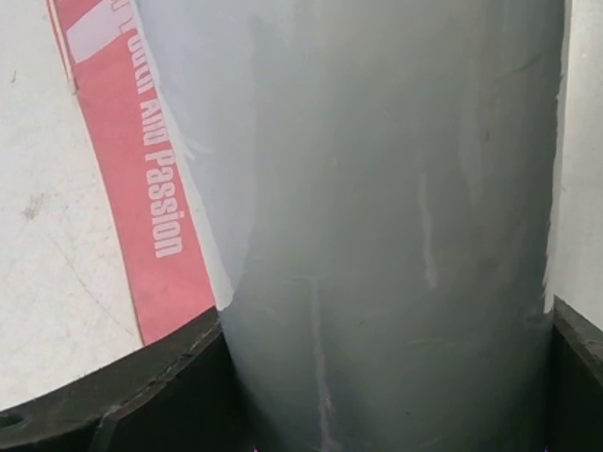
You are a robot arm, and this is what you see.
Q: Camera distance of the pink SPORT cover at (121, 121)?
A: That's 42.2 cm.
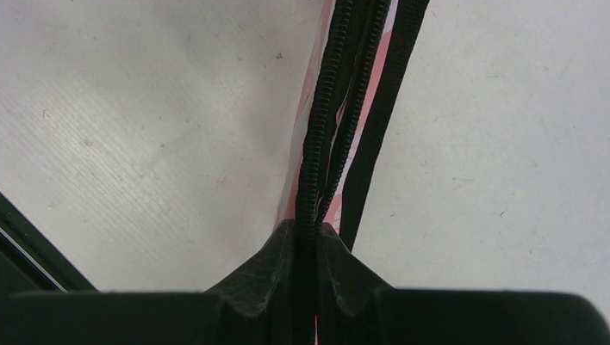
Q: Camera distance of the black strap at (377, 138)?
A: That's 32.2 cm.
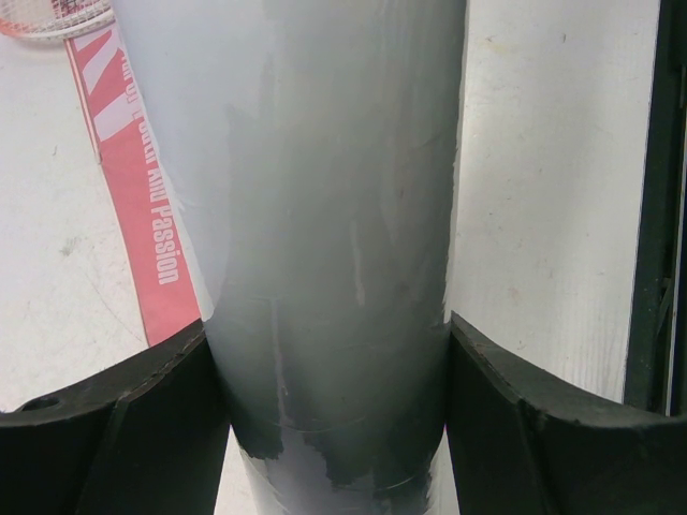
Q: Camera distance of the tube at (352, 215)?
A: That's 8.0 cm.
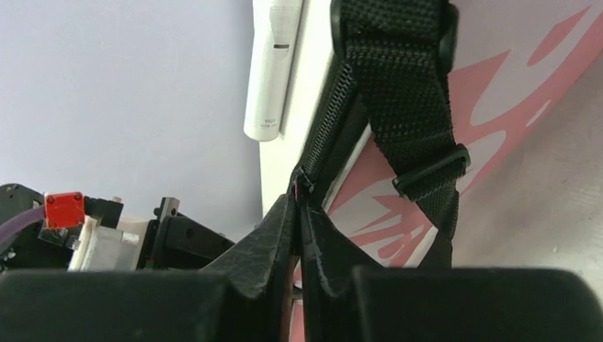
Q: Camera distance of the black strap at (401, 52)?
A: That's 9.0 cm.
